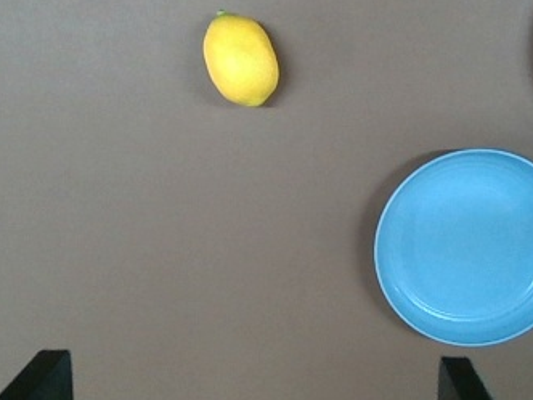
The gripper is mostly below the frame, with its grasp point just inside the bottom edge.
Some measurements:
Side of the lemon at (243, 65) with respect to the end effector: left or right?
Left for the lemon at (243, 65).
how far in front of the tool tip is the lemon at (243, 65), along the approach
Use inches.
Looks like 15.7in.
